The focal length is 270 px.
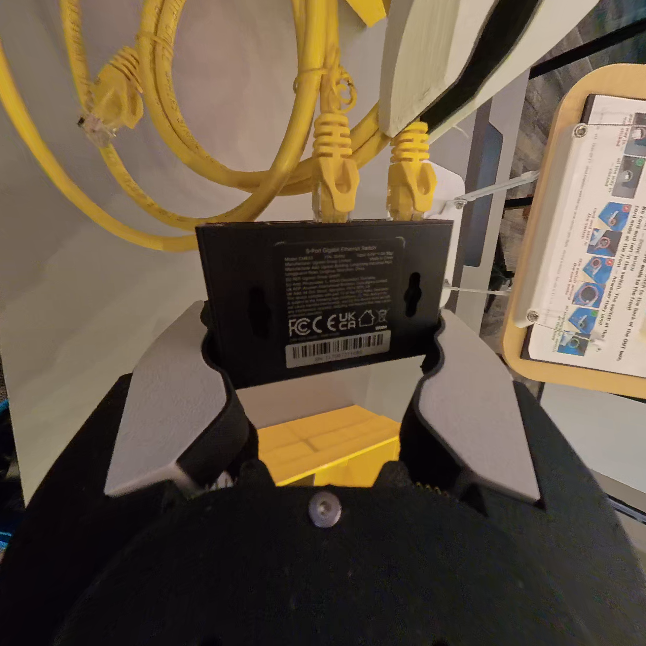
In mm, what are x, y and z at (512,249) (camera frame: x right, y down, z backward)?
(1675, -650, -2395)

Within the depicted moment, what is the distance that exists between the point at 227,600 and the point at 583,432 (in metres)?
5.088

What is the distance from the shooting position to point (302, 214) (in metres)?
0.301

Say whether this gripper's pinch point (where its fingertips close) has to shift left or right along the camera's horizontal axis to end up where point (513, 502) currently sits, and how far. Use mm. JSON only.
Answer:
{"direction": "right", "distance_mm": 38}

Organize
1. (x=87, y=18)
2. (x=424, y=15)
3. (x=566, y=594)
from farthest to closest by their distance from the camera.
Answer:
(x=87, y=18) > (x=424, y=15) > (x=566, y=594)

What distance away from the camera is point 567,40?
2187 mm

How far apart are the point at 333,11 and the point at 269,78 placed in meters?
0.233

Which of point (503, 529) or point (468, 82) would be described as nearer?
point (503, 529)

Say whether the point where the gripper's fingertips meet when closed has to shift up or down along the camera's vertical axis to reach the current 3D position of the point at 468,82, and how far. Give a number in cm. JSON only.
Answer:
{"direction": "up", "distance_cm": 6.1}

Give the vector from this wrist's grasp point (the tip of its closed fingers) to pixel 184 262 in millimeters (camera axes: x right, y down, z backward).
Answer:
(-122, -44, -96)

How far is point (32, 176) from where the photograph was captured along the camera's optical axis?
176 millimetres

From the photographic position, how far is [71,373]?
207 millimetres

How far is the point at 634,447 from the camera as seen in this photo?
10.509 ft

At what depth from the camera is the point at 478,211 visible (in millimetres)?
535

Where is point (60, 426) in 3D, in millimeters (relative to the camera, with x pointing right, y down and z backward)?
(-202, 80, -209)

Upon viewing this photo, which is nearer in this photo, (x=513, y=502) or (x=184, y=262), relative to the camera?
(x=513, y=502)

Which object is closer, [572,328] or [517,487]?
[517,487]

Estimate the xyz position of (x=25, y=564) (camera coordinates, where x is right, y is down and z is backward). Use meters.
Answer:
(-0.050, 0.040, -0.045)

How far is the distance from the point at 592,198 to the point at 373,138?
34.7cm

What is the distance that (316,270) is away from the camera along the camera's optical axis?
0.278ft

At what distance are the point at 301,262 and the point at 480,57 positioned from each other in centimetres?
7.8

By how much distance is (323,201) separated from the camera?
0.274 ft

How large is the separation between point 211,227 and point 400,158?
65 millimetres

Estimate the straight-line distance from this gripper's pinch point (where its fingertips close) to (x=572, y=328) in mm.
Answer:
335

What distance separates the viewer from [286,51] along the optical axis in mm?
256

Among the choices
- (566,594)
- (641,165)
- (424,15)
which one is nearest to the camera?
(566,594)

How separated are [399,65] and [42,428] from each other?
11.92 inches
